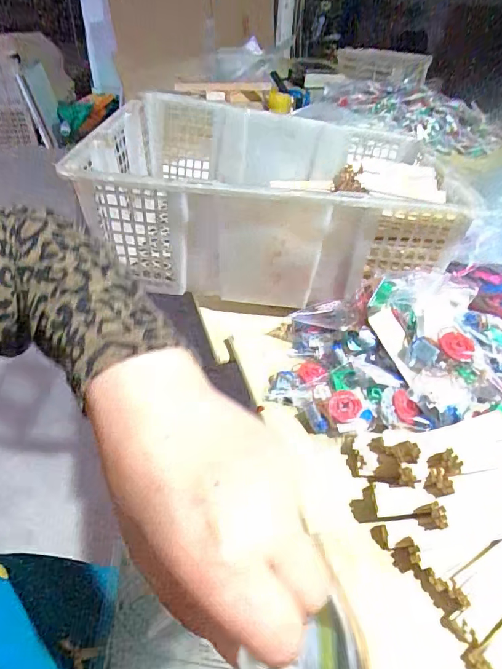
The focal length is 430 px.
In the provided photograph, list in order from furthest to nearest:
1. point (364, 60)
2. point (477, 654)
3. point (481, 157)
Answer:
point (364, 60)
point (481, 157)
point (477, 654)

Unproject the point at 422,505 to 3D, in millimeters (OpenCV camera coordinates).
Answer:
(140, 140, 355)

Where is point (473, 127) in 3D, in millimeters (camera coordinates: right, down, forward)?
(688, -640, 1342)

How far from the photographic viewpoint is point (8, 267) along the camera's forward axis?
28.0cm

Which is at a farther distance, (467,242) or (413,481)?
(467,242)

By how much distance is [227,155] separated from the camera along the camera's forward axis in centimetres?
79.9

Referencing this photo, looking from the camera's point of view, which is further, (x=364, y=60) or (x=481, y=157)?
(x=364, y=60)

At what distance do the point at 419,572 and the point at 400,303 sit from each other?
0.851 ft

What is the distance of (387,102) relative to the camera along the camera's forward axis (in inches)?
51.34

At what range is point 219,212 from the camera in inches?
19.05

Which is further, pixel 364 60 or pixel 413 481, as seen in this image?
pixel 364 60

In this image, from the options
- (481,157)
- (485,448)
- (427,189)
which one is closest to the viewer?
(485,448)

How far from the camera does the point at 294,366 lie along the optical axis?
0.500 metres

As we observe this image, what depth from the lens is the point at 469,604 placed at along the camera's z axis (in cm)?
31.0

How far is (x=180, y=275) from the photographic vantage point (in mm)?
570

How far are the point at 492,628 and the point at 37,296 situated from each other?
15.11 inches

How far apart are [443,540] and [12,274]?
36.4 centimetres

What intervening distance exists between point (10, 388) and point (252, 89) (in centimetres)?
130.1

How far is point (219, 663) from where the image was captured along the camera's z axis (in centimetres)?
25.6

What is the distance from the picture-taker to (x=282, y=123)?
2.337 feet

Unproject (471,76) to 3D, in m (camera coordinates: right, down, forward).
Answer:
(0.610, -0.714, 1.201)

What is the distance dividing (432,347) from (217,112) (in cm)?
53.5

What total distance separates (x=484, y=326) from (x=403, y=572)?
27.2cm
